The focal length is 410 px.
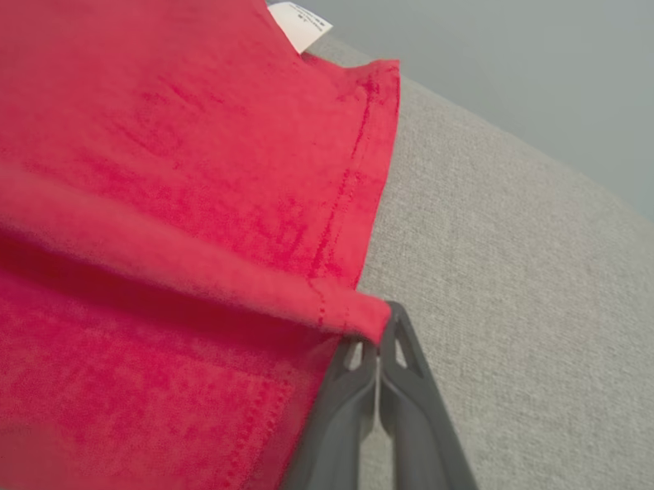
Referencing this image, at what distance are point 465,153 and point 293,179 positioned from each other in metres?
0.127

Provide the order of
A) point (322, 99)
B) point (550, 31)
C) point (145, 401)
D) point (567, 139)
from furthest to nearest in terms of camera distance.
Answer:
1. point (567, 139)
2. point (550, 31)
3. point (322, 99)
4. point (145, 401)

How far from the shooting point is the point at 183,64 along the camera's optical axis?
0.568ft

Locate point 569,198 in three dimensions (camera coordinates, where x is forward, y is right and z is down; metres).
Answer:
(0.258, 0.160, -0.031)

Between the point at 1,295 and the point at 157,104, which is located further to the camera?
the point at 157,104

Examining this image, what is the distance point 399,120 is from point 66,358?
0.194m

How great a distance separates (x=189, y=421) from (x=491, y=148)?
9.34 inches

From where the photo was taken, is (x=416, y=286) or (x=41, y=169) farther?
(x=416, y=286)

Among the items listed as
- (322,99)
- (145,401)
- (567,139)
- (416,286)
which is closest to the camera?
(145,401)

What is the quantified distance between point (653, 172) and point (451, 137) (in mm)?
488

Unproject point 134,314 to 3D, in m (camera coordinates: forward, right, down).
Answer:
(0.111, -0.050, 0.018)

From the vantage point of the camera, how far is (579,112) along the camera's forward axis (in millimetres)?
523

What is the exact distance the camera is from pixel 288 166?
0.537 feet

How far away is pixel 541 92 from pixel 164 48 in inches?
19.81

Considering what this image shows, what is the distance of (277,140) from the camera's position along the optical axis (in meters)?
0.170

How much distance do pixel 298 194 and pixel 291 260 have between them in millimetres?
32

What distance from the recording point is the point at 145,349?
0.107 meters

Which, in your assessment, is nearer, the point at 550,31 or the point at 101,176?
the point at 101,176

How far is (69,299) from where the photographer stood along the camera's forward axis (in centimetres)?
10.9

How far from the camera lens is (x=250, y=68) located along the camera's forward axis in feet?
0.618

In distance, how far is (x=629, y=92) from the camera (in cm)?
48.6

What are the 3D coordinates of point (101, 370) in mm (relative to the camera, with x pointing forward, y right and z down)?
(101, -54, 30)

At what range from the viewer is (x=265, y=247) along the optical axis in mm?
135
